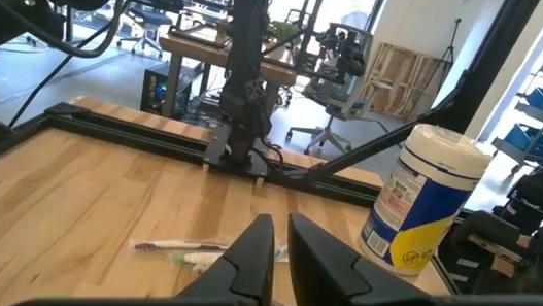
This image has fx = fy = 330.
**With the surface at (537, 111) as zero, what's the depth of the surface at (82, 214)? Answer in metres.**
about -3.436 meters

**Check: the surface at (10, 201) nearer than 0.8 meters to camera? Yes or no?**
yes

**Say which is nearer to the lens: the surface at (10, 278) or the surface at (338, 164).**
the surface at (10, 278)

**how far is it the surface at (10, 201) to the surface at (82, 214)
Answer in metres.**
about 0.092 meters

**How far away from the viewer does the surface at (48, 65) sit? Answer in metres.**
about 3.158 meters

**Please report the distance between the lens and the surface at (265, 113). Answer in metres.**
about 0.618 meters

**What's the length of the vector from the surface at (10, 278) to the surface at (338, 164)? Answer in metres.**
about 0.525 meters

